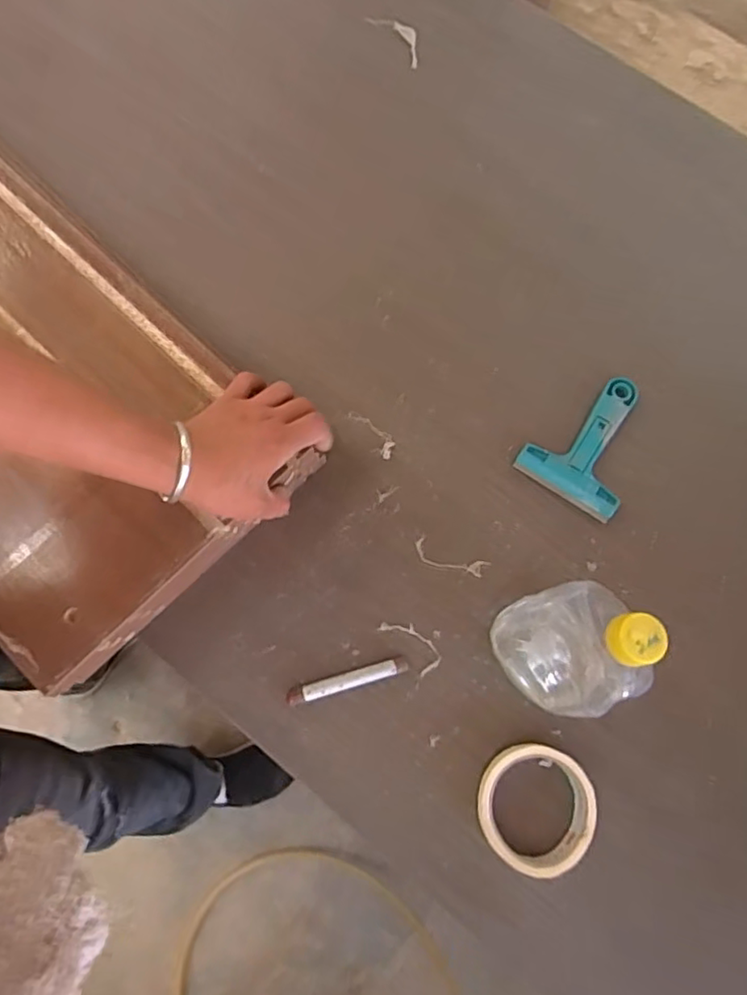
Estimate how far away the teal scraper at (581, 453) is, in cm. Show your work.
Opposite edges: (630, 381), (558, 496)
Actual size ~ 13.3 cm
Size in the image = sqrt((630 - 558)**2 + (496 - 381)**2) = 136 px
Focal length ~ 610 px
Distance from the camera = focal length * actual size / size in the image = 610 * 13.3 / 136 = 59.7 cm
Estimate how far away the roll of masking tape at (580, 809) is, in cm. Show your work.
Opposite edges: (536, 743), (536, 880)
Actual size ~ 11.1 cm
Size in the image = 880 - 743 = 137 px
Distance from the camera = focal length * actual size / size in the image = 610 * 11.1 / 137 = 49.4 cm
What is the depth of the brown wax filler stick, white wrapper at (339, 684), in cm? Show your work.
Opposite edges: (286, 699), (408, 664)
Actual size ~ 10.8 cm
Size in the image = sqrt((408 - 286)**2 + (699 - 664)**2) = 127 px
Distance from the camera = focal length * actual size / size in the image = 610 * 10.8 / 127 = 51.9 cm
